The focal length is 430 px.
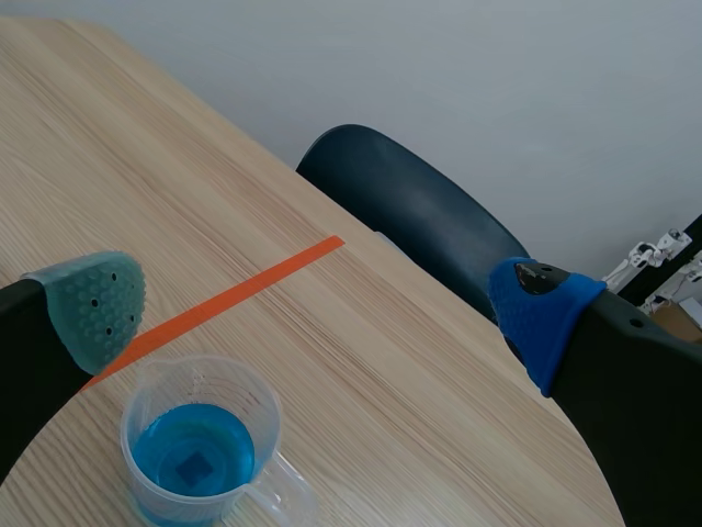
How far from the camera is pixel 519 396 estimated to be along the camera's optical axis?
492 millimetres

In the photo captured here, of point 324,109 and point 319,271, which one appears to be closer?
point 319,271

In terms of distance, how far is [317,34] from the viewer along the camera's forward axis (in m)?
1.027

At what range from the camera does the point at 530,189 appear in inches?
55.44

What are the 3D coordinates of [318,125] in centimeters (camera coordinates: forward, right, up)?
(118.3, -10.8, 37.3)

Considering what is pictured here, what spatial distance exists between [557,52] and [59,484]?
51.91 inches

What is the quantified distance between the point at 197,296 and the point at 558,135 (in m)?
1.226

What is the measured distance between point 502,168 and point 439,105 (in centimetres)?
31.1

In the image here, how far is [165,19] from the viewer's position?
0.955m

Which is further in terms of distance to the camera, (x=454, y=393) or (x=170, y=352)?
(x=454, y=393)

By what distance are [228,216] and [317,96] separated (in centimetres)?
70.9

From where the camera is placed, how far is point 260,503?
0.786 feet

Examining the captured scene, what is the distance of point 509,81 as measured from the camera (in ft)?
3.837

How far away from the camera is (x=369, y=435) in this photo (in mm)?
387

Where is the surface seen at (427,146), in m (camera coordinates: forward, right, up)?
(1.271, 0.205, 0.340)

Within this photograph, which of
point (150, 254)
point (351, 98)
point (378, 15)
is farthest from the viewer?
point (351, 98)

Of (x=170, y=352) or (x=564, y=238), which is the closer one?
(x=170, y=352)

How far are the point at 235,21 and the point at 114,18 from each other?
26.1 cm

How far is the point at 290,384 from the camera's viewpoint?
394mm

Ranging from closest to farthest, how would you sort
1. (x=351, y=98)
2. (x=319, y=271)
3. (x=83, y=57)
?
(x=319, y=271), (x=83, y=57), (x=351, y=98)

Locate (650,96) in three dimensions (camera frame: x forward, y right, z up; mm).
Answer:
(1225, 848, 478)

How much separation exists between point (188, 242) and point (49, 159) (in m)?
0.192

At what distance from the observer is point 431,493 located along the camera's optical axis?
36.8cm
